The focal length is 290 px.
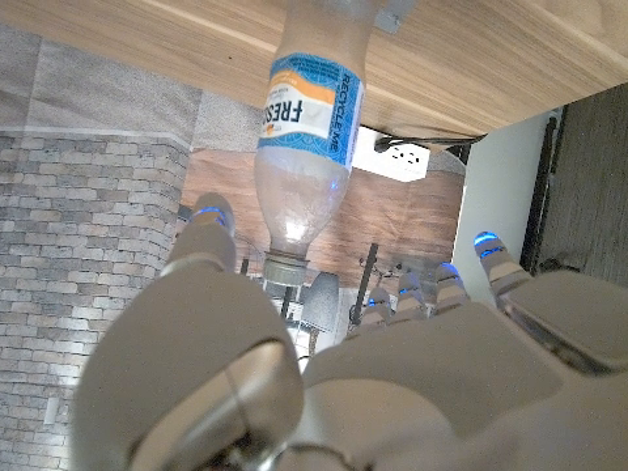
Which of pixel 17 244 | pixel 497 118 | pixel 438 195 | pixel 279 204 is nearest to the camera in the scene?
pixel 279 204

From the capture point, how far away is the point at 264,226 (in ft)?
1.846

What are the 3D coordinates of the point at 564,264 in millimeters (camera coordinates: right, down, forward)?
(1130, 125, 1275)

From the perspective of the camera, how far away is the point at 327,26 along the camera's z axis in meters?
0.185

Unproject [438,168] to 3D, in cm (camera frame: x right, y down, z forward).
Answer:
(27.8, -13.5, 64.3)

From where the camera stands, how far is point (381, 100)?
1.286 feet

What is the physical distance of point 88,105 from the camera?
0.472 metres

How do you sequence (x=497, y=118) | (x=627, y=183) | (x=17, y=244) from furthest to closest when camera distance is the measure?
(x=627, y=183), (x=17, y=244), (x=497, y=118)

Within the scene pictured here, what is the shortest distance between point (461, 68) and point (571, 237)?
141.3 centimetres

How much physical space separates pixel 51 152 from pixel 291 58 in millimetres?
482

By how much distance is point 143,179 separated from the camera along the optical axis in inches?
19.87

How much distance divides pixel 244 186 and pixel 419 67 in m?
0.346

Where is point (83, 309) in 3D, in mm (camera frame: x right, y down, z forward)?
(-383, 114, 486)

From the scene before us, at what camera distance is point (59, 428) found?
0.482 metres

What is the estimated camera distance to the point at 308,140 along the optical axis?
17.5cm

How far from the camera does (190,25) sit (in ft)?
1.079

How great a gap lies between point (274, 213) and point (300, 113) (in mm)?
58

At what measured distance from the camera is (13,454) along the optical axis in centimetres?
46.6

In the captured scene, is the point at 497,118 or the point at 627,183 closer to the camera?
the point at 497,118

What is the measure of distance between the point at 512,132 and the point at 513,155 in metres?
0.106

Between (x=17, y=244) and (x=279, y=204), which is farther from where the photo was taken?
(x=17, y=244)

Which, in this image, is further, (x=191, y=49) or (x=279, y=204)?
(x=191, y=49)

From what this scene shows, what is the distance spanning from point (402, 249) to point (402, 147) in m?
0.229
